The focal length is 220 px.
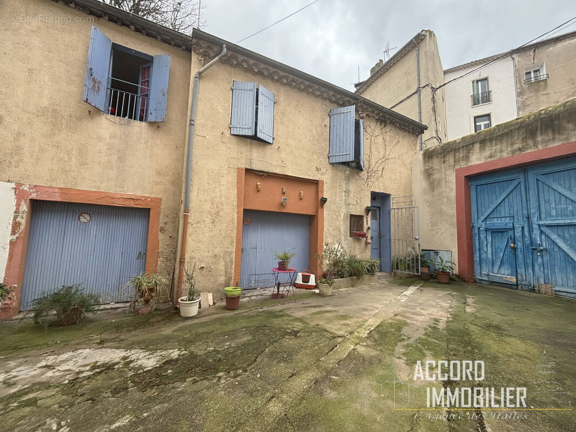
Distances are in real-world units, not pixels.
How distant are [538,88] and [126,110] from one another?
2052 cm

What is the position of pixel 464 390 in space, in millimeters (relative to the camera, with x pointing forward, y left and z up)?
(1929, -1558, -1539)

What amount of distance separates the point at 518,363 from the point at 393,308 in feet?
6.32

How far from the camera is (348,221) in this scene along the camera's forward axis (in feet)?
22.9

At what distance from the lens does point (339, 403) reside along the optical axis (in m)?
1.77

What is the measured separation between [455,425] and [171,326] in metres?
3.68

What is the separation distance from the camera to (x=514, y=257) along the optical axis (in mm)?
5793

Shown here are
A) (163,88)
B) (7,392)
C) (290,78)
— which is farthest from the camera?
(290,78)

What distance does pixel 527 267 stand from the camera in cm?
556

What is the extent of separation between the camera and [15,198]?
3.92m

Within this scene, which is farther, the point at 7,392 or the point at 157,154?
the point at 157,154

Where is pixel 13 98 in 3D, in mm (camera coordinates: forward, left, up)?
(4023, 5051, 2175)

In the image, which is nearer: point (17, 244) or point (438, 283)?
point (17, 244)

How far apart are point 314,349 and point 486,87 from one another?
19941 mm

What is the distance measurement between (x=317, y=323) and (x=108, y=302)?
441 centimetres

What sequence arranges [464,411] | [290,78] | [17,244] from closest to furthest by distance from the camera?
[464,411], [17,244], [290,78]

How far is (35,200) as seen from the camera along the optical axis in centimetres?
416

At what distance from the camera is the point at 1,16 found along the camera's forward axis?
13.3 feet

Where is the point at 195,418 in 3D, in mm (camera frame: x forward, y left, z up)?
(1644, 697, -1527)

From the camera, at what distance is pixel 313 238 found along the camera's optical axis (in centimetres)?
654

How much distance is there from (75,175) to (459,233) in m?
9.89

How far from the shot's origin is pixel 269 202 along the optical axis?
588cm
